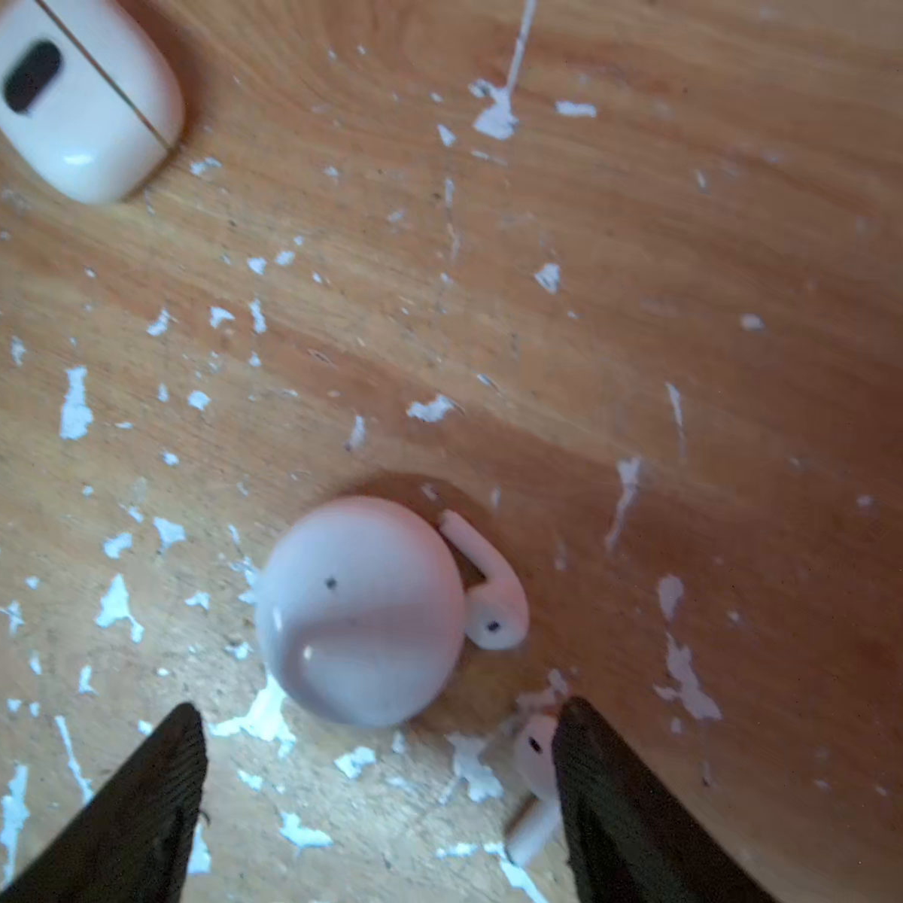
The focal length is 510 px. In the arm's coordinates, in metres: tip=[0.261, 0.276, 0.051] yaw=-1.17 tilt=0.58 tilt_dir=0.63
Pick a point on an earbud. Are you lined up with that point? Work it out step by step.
Earbud: pixel (497, 622)
Going straight down, the gripper lands at: (388, 689)
Offset right in the picture ≈ 0.025 m
Offset up in the picture ≈ 0.011 m
Picture right, in the arm's axes = (cos(yaw), sin(yaw)) = (cos(-1.17), sin(-1.17)) = (0.390, -0.921)
Picture up, in the arm's axes = (-sin(yaw), cos(yaw)) = (0.921, 0.390)
Move = offset right * picture right + offset up * picture up = 0.025 * (0.390, -0.921) + 0.011 * (0.921, 0.390) = (0.020, -0.019) m
Target = tip + move = (0.261, 0.276) + (0.020, -0.019) = (0.281, 0.257) m
Distance to move = sqrt(0.020^2 + (-0.019)^2) = 0.028 m
Lined up (within 0.02 m)? 0.028 >= 0.02, so no
